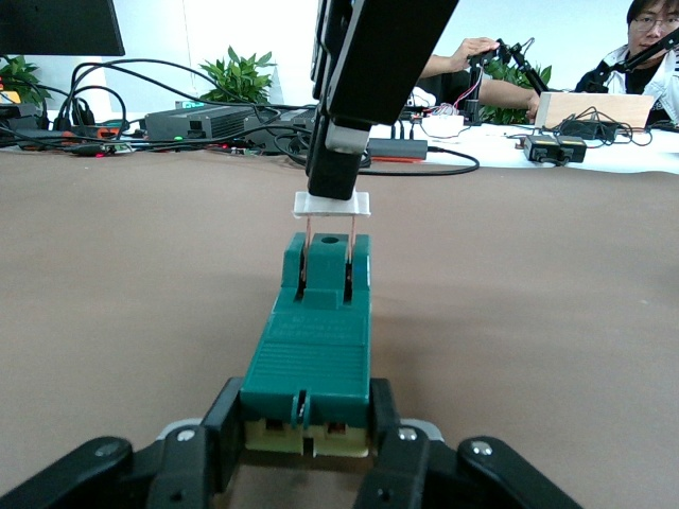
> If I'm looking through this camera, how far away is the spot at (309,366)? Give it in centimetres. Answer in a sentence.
I'd estimate 15 centimetres.
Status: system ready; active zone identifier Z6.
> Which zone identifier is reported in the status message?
Zone Z6
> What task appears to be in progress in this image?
Two robotic arms appear to be handling a green component with copper-coloured prongs, possibly to join or separate its parts.
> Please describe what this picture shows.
A black gripper holds a green and cream component whose copper-coloured prongs meet a white piece at the end of another black arm, with electronic equipment, cables, plants and a person wearing glasses in the background.
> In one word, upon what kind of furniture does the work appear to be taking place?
Table
